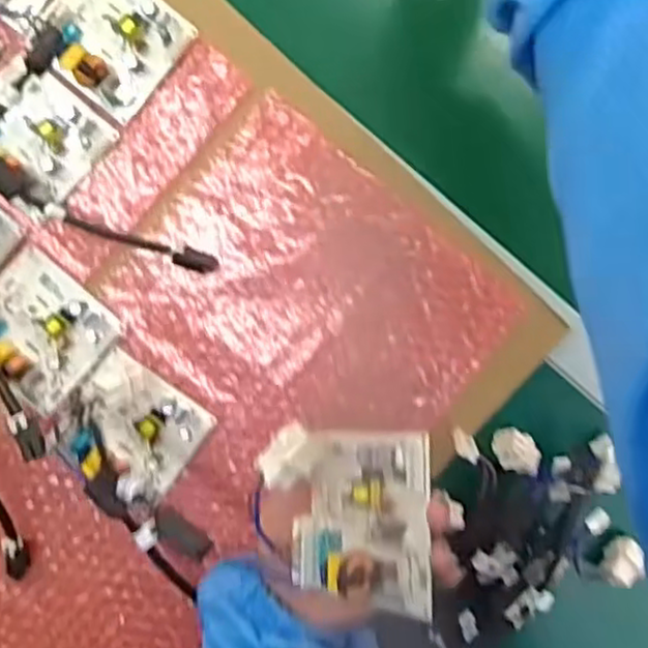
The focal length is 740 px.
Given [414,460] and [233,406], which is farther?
[233,406]

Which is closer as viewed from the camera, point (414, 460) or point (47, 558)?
point (414, 460)

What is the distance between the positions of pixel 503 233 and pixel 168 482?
0.341m

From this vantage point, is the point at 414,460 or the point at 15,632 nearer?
the point at 414,460

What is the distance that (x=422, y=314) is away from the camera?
0.529 meters

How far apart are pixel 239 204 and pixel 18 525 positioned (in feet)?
0.888

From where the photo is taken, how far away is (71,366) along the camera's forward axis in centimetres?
52.5

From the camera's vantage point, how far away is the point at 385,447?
0.377 metres

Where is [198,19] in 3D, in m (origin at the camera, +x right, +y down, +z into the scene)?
(-0.088, -0.213, 0.512)

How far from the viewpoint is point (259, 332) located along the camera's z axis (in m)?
0.535

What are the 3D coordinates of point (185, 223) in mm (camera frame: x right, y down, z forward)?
(-98, -72, 531)

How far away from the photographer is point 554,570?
0.526 metres

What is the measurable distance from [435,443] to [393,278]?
0.396 feet

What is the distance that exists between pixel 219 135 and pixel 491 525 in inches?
13.26

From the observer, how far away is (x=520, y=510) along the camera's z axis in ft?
1.746

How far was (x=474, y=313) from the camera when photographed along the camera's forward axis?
52.5 cm

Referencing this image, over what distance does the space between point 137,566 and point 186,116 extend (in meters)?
0.321

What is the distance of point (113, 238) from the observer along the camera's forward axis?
1.735 ft

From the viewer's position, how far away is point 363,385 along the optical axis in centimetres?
53.8

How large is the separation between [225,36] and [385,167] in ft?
0.474

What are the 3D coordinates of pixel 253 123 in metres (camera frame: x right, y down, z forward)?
(-0.050, -0.143, 0.525)
